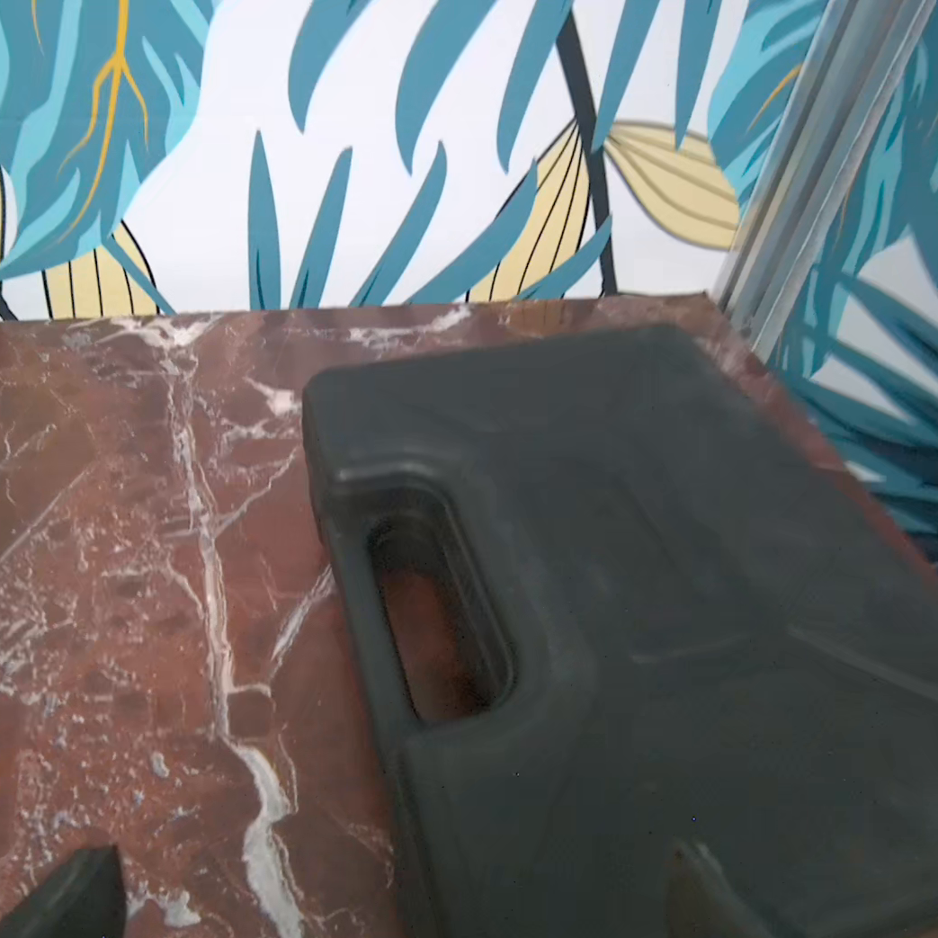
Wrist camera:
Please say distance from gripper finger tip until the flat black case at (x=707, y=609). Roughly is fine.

136 mm

